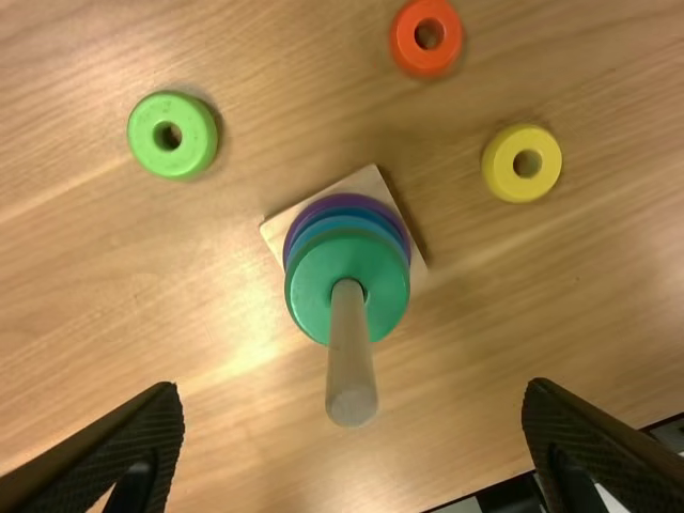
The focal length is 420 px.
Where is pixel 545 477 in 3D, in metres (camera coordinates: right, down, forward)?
(0.035, 0.040, 0.073)

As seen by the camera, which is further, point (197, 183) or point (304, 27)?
point (197, 183)

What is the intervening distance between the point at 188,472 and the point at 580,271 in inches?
13.16

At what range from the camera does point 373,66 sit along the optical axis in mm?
260

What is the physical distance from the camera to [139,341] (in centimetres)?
30.0

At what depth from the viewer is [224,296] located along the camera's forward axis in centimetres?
29.4

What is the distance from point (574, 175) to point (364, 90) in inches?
5.97

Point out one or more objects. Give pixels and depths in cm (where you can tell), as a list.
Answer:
- light green ring (151, 144)
- peg (352, 358): 12.1 cm

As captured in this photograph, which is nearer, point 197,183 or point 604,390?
point 197,183

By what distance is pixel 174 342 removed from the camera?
30.1 centimetres

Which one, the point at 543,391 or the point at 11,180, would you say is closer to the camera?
the point at 543,391

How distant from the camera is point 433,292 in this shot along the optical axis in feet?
0.973

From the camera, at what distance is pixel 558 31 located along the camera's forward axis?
258 millimetres

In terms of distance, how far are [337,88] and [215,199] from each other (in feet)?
0.351

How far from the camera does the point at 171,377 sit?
0.307 meters

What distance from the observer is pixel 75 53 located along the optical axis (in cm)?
25.4

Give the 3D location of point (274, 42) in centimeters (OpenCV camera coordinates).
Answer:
(-4.4, -13.0, 25.5)

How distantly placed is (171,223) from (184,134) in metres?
0.064
